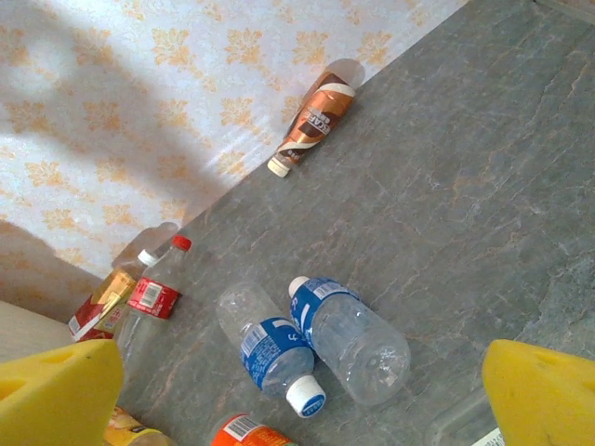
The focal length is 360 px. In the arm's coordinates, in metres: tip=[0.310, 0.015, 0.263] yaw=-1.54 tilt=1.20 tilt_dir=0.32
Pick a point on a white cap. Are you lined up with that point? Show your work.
White cap: pixel (307, 397)
Spot straight below the gripper: (515, 444)
Error right in the image ≈ -0.145 m
Error up in the image ≈ 0.041 m
Image right, in the arm's axes = (cos(yaw), sin(yaw)) = (cos(-1.54), sin(-1.54)) = (0.031, -1.000)
Image up, in the arm's axes = (-sin(yaw), cos(yaw)) = (1.000, 0.031)
Move = error right × image right + error up × image up = -0.145 × (0.031, -1.000) + 0.041 × (1.000, 0.031) = (0.037, 0.146) m
Target = tip + move = (0.310, 0.015) + (0.037, 0.146) = (0.347, 0.161) m
Length of the move = √(0.037² + 0.146²) = 0.151 m
Lined up (within 0.02 m)? 0.151 ≥ 0.02, so no
